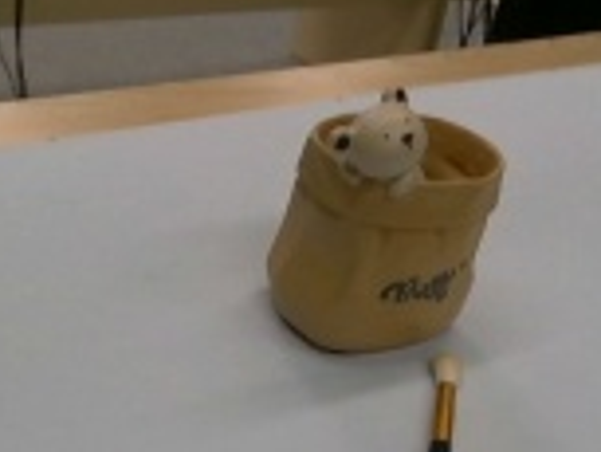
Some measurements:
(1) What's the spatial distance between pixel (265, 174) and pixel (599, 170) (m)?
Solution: Roughly 0.207 meters.
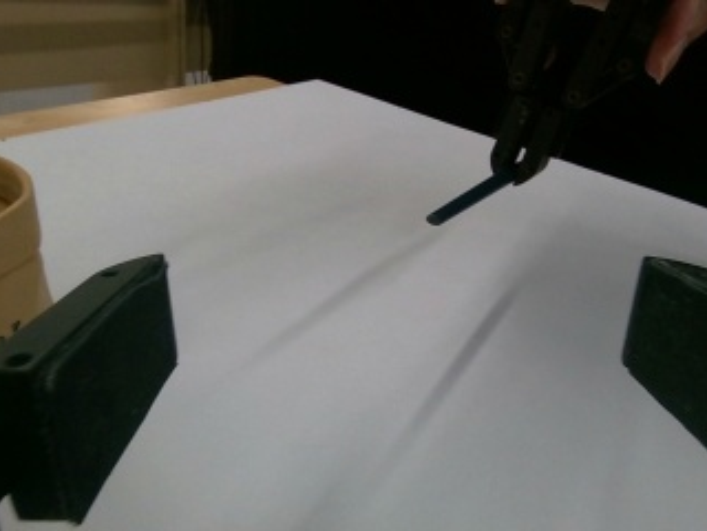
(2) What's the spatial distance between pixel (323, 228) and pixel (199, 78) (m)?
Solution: Roughly 1.786 meters.
